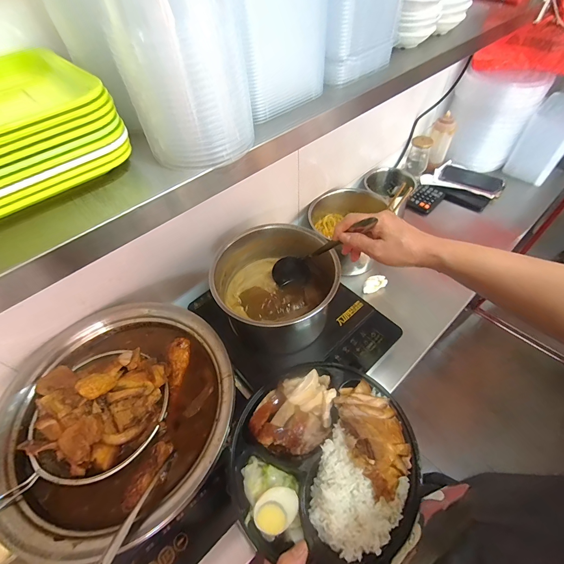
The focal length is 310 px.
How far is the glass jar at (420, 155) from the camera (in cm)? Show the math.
Edge pixels: (424, 135), (413, 176)
Actual size ~ 13.2 cm
Apparent size = sqrt((424 - 413)**2 + (176 - 135)**2) = 42 px
Distance = focal length * actual size / apparent size = 310 * 13.2 / 42 = 97.4 cm
